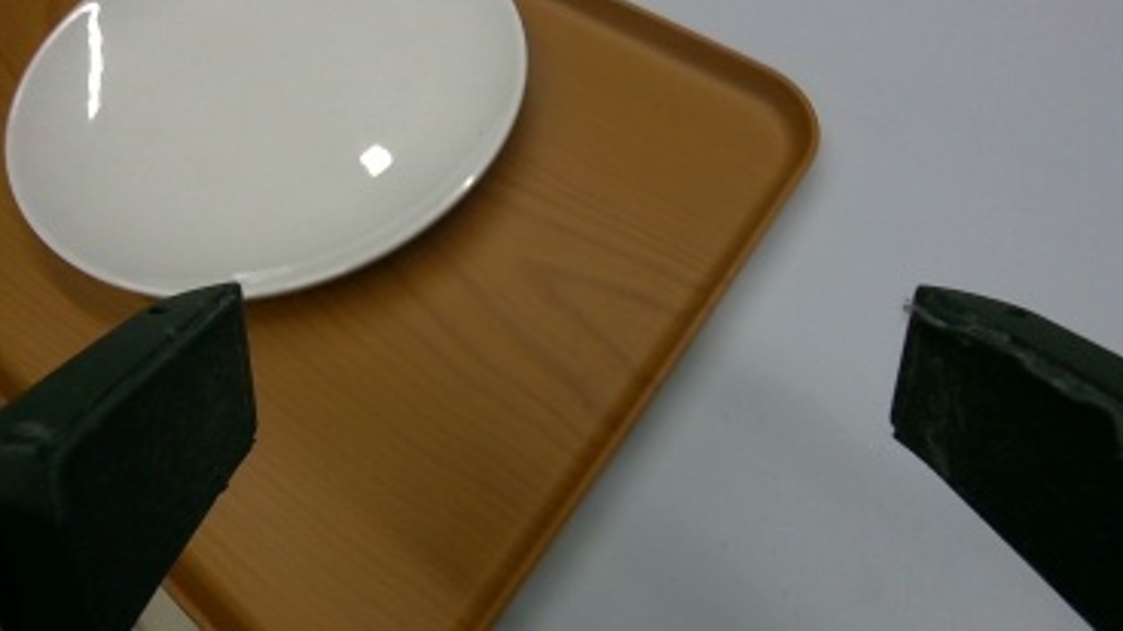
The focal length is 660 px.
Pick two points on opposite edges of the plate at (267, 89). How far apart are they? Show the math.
Real span ≈ 20.0 cm
Edge pixels: (14, 189), (521, 21)
Apparent span = √((521 − 14)² + (189 − 21)²) = 534 px
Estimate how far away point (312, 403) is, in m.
0.216
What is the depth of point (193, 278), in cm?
22.6
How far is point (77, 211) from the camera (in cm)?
24.0
